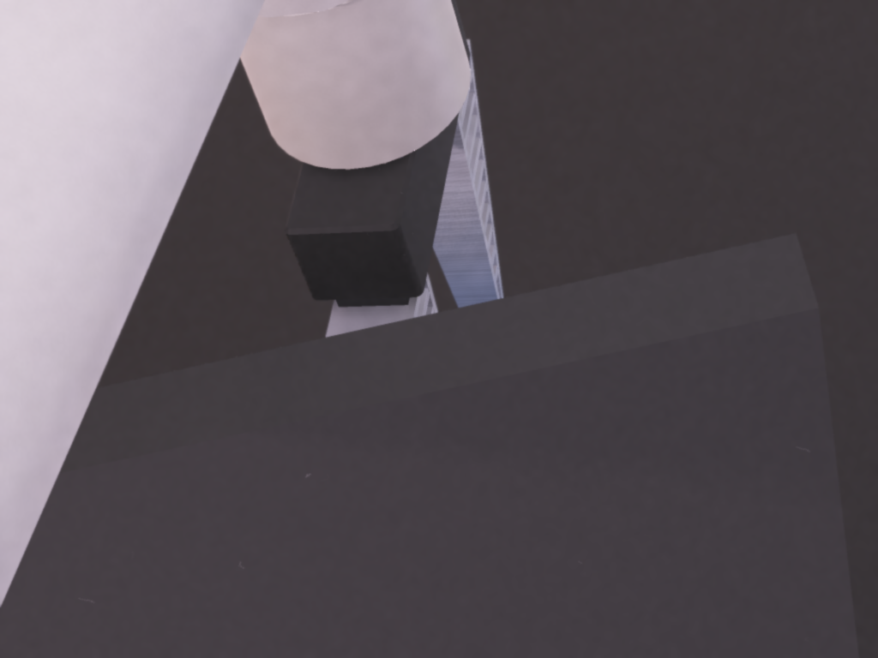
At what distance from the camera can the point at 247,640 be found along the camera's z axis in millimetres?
449

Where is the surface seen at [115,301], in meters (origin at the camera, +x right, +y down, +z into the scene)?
(-0.056, -0.005, 0.348)

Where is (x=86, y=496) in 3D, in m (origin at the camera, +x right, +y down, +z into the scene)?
(-0.071, 0.034, 0.405)

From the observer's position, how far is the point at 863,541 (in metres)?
1.987

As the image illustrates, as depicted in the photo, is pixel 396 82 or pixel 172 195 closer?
pixel 172 195

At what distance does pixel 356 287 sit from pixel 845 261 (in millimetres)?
1696

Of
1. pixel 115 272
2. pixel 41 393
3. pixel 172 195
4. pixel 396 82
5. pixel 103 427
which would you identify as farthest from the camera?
pixel 396 82

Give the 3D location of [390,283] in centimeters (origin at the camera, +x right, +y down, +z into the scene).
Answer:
(-1.4, -1.3, 58.8)

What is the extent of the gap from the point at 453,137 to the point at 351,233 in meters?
0.071

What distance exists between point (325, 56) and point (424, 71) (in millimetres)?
32

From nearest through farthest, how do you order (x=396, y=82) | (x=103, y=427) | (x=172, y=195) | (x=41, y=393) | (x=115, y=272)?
(x=41, y=393), (x=115, y=272), (x=172, y=195), (x=103, y=427), (x=396, y=82)

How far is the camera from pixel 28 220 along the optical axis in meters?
0.326

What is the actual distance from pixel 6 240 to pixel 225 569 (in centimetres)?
12.8

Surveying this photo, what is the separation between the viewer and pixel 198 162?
255.2cm

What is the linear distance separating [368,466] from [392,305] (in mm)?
197

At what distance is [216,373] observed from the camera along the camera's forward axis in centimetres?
40.6

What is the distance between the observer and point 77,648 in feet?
1.459

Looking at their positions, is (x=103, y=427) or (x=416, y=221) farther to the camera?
(x=416, y=221)

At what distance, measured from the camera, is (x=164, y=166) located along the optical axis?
36.7 cm

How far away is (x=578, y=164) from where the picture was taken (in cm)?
240.4

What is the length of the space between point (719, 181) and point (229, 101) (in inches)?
26.33

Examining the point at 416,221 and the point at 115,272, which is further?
the point at 416,221

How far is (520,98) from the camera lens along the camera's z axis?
2500mm
